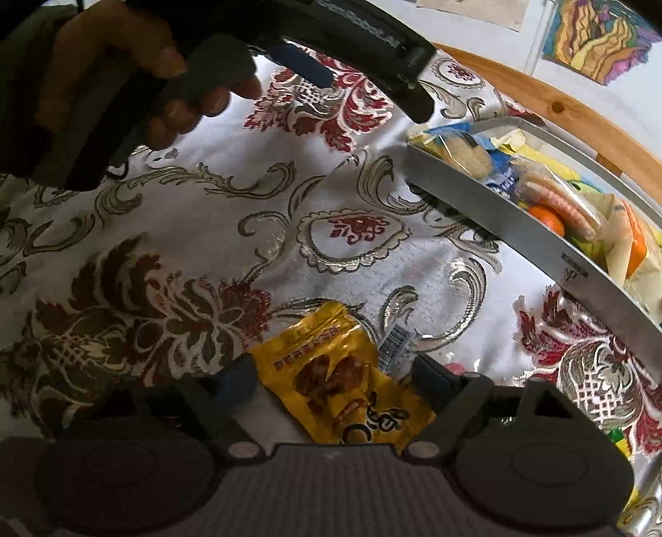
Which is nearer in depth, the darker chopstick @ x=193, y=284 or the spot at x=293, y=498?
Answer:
I can't tell, because I don't see any darker chopstick.
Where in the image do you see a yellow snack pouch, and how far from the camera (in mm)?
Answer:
x=344, y=382, 132 millimetres
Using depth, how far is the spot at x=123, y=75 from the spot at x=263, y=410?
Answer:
approx. 168 millimetres
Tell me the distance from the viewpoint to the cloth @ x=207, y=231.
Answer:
approx. 206 millimetres
